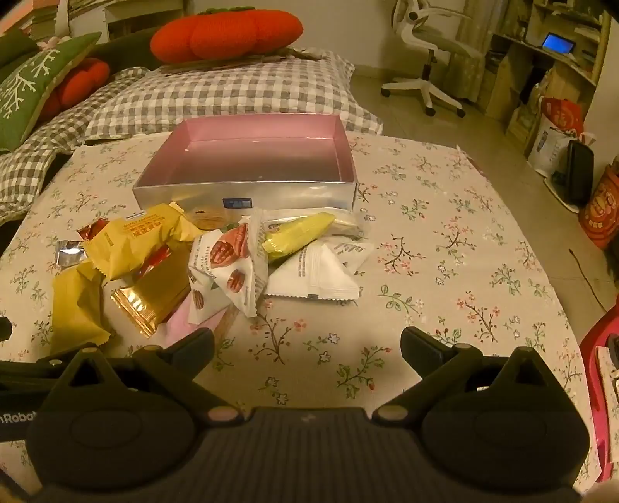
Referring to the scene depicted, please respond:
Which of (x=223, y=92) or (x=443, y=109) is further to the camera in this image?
(x=443, y=109)

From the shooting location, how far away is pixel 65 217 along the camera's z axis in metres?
0.305

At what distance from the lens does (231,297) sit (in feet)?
0.595

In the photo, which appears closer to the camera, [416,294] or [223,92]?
[416,294]

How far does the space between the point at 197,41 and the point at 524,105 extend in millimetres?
1846

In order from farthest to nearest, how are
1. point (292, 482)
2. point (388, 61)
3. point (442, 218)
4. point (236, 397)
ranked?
point (388, 61)
point (442, 218)
point (236, 397)
point (292, 482)

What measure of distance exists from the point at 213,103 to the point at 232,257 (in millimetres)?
400

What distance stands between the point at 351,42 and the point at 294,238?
7.317 feet

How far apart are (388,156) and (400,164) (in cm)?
2.6

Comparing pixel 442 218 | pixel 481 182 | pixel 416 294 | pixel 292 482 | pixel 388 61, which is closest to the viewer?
pixel 292 482

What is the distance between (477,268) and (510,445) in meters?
0.289

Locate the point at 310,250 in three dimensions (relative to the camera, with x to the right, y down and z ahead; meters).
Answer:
(0.002, -0.010, 0.224)

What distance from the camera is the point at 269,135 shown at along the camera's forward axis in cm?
43.1

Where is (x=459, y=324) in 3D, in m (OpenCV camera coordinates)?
(0.141, 0.057, 0.237)

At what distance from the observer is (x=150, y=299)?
185 millimetres

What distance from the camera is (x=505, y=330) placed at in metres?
0.233

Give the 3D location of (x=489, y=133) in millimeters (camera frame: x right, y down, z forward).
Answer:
(1163, -826, 1430)

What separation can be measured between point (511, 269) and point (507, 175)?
47.07 inches

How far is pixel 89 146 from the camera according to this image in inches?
16.41

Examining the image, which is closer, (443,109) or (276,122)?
(276,122)

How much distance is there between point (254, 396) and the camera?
0.190m

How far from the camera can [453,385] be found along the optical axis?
6.5 centimetres

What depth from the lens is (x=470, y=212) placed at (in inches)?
13.65
